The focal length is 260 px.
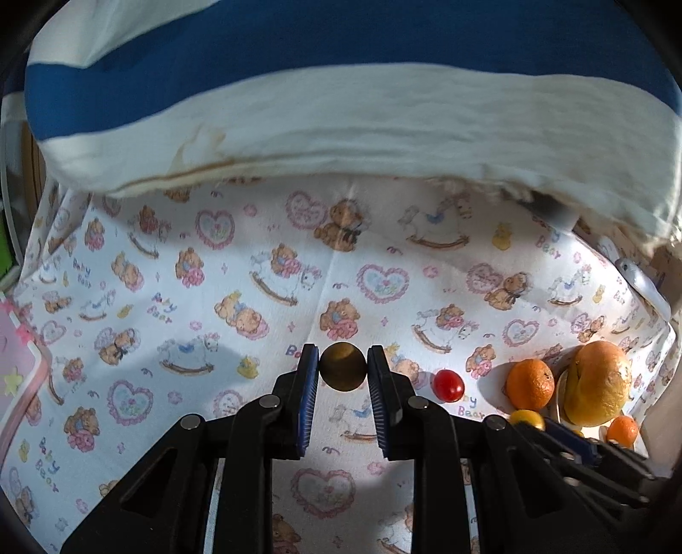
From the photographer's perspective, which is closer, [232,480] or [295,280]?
[232,480]

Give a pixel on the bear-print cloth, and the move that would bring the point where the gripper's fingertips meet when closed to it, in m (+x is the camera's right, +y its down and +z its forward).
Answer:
(204, 272), offset (-0.109, -0.044, 0.062)

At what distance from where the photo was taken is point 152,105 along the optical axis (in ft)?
0.265

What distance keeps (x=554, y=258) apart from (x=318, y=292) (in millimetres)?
182

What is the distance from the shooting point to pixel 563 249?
0.454 feet

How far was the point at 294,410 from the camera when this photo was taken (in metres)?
0.075

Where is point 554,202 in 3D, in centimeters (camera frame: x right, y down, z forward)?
(15.9, -6.1, 13.8)

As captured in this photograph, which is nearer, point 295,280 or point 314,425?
point 314,425

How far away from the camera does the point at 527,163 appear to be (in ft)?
0.199

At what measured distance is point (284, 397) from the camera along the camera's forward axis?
8.3cm

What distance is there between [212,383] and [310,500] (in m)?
0.095

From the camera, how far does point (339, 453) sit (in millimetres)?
133

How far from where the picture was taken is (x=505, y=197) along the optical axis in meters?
0.139

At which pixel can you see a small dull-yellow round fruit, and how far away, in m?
(343, 367), 0.116 m

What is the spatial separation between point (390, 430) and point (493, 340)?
0.168 meters

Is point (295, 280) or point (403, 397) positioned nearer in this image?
point (403, 397)

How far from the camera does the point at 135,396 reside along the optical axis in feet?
0.389

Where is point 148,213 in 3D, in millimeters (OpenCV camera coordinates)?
(-162, -60, 174)
